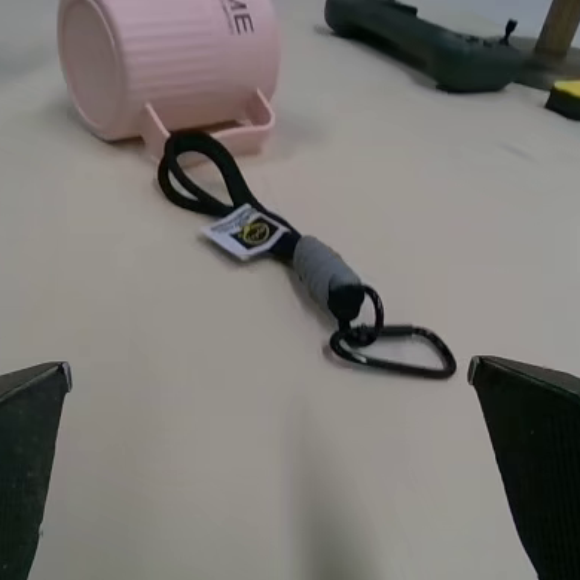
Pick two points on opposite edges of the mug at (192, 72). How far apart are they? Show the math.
Physical size ~ 11.0 cm
Opposite edges: (64, 72), (277, 72)
Size in the image = 277 - 64 = 213 px
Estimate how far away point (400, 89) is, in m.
0.460
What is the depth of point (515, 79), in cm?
52.5
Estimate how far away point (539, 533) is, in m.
0.080
